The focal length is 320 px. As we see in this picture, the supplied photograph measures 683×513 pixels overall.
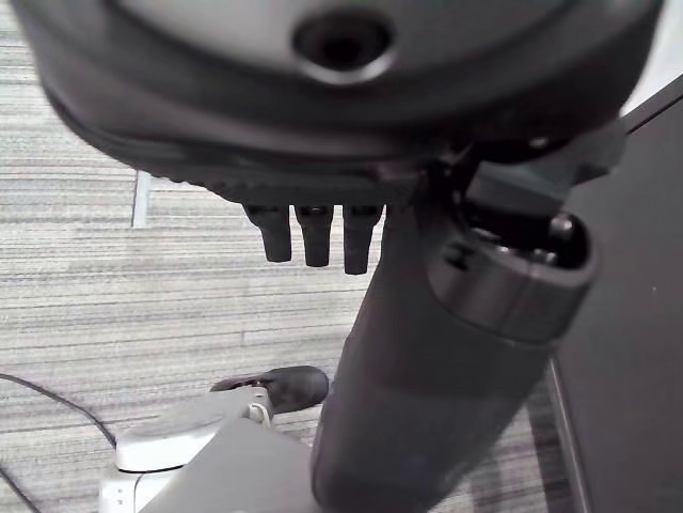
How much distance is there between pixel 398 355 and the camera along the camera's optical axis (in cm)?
7.7

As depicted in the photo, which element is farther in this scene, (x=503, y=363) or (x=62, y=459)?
(x=62, y=459)

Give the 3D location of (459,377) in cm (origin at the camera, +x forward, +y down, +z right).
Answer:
(6.9, 2.4, 2.5)

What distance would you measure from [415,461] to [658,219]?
348mm

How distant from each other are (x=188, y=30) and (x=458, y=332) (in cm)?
6.6

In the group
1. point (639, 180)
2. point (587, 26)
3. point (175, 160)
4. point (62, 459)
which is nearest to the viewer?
point (587, 26)

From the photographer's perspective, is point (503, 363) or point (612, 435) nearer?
point (503, 363)

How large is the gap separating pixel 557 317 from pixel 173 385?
637 mm

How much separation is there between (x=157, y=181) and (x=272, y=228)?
66.0 centimetres

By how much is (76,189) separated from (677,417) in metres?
0.926

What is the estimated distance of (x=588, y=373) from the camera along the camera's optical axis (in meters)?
0.367

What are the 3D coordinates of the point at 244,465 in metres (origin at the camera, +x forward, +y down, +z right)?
(0.189, 0.116, -0.057)

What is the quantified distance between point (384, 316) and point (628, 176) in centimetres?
37.3

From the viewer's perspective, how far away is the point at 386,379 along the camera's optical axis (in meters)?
0.082

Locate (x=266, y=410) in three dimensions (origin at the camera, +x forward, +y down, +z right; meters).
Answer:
(0.323, 0.144, -0.077)

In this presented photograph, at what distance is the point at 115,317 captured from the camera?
575mm

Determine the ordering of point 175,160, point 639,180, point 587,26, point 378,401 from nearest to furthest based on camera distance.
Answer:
1. point 587,26
2. point 175,160
3. point 378,401
4. point 639,180

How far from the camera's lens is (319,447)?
0.126 meters

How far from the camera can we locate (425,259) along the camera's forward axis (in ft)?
0.224

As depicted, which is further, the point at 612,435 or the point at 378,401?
the point at 612,435

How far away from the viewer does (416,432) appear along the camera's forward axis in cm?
8.3

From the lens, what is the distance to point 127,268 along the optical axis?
60.1 centimetres

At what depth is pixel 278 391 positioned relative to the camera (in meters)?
0.561
